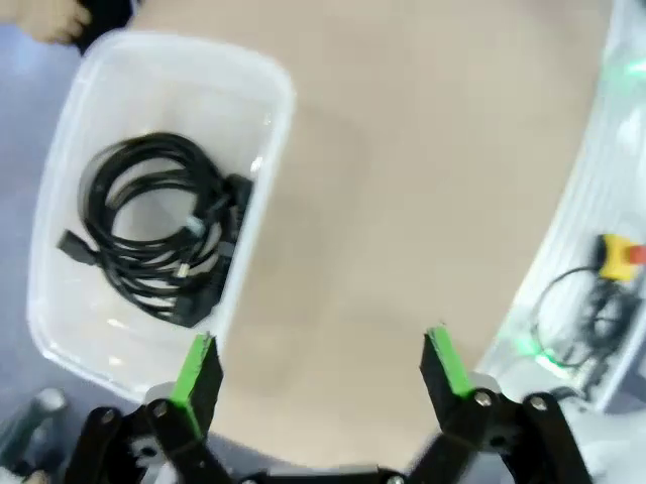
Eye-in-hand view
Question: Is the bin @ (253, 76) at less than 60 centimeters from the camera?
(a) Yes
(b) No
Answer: a

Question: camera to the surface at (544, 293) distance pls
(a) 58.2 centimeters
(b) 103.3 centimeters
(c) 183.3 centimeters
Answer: a

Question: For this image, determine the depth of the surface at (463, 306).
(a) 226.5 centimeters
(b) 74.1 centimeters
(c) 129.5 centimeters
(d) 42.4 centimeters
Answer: d

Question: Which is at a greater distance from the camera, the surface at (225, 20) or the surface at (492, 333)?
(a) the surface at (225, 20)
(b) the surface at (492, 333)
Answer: b

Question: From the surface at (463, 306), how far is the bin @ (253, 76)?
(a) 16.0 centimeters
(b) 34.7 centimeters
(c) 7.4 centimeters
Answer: b

